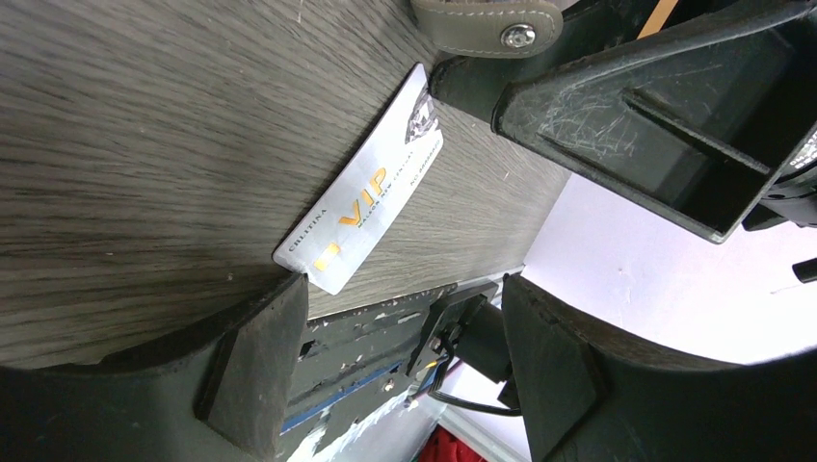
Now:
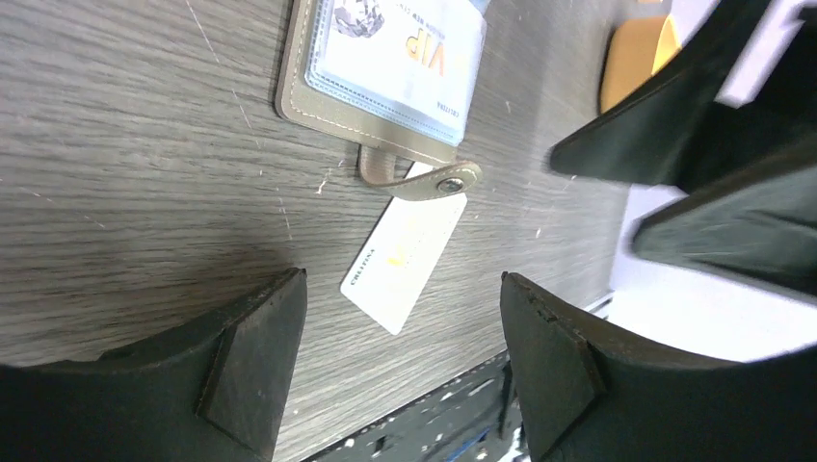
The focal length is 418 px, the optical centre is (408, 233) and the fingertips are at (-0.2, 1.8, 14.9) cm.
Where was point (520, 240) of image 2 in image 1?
[481, 188]
